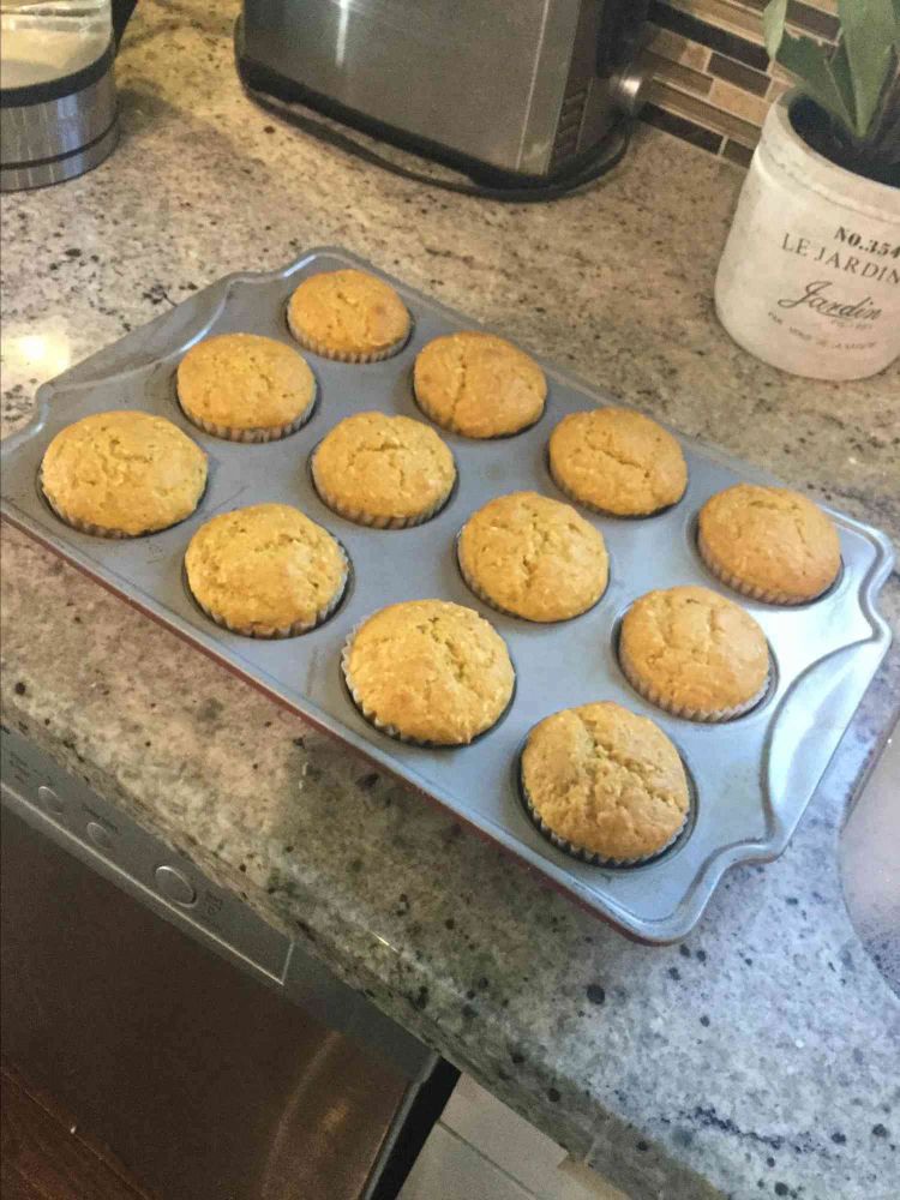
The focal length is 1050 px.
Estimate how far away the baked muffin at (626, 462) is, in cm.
75.7
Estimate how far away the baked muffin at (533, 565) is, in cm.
69.4
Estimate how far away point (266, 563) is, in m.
0.655
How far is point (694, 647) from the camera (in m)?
0.657
